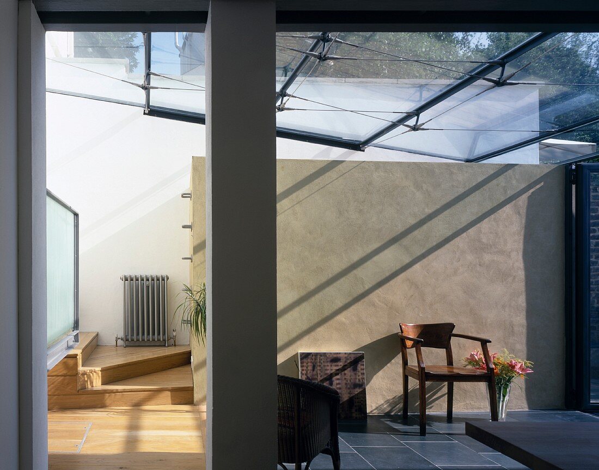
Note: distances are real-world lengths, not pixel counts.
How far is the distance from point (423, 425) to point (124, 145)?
522cm

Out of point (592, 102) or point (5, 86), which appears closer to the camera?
point (5, 86)

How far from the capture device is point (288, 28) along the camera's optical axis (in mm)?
2180

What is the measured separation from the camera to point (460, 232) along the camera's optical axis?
5.62 meters

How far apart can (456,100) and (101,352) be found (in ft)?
16.0

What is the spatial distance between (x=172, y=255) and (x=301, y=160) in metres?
2.73

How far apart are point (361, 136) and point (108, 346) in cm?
427

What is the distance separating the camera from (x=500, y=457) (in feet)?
13.8

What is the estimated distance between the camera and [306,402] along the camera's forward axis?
125 inches

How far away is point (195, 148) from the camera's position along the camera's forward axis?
745cm

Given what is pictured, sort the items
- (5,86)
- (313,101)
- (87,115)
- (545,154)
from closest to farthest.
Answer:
(5,86)
(313,101)
(545,154)
(87,115)

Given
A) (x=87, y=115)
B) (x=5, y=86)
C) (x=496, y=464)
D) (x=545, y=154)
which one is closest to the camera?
(x=5, y=86)

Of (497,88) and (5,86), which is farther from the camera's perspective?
(497,88)

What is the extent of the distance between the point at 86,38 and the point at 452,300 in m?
4.20

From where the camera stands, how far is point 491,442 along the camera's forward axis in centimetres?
208

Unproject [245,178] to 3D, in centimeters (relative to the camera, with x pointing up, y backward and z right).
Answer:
(21, -197, -20)

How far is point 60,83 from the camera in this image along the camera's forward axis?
5.92m

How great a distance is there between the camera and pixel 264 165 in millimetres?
1980

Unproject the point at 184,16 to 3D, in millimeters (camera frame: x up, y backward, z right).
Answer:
(862, -2102, -453)

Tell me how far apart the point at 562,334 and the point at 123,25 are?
209 inches

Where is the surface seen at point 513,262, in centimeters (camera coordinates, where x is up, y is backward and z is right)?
(-30, -567, 227)

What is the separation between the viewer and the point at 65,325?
3533 millimetres

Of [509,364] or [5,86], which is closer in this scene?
[5,86]
